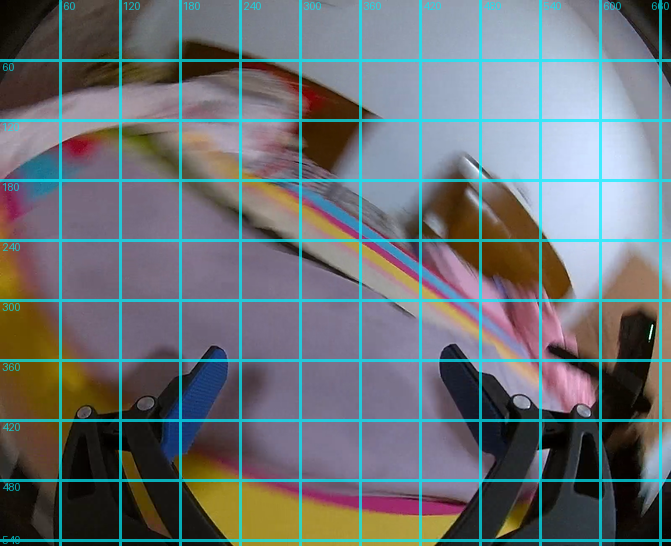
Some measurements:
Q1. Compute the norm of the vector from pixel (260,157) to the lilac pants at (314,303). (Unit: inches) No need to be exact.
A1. My estimate is 33 inches.

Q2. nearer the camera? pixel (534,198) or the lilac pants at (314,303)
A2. The lilac pants at (314,303), by the look of it.

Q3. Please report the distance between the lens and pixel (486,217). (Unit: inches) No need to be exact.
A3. About 55 inches from the camera.

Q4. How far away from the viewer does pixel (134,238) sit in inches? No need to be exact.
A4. 6 inches from the camera.

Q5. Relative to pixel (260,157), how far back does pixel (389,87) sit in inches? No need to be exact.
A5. Depth difference is 12 inches.

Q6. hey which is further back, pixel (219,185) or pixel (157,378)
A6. Pixel (219,185) is more distant.

